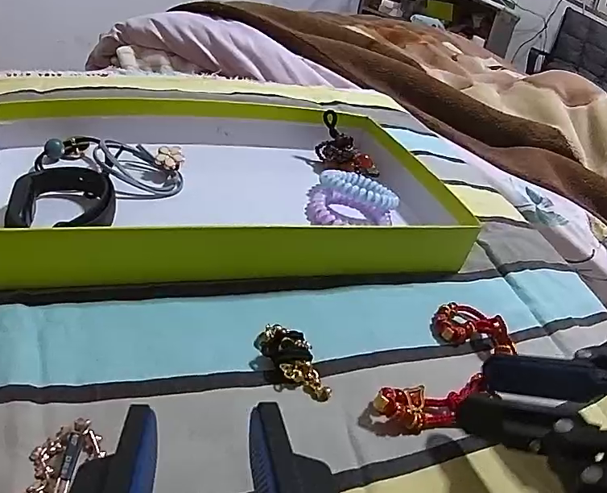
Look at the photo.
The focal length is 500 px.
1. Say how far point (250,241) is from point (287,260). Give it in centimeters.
2.4 cm.
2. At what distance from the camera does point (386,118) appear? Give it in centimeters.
48.5 cm.
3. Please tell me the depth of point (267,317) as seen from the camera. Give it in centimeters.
22.0 cm.
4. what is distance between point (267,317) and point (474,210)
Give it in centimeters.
21.1 cm.
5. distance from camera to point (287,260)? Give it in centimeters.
23.3 cm.
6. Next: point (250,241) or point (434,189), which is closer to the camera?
Point (250,241).
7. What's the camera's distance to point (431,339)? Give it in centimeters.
24.0 cm.
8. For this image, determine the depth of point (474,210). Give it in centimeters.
36.0 cm.
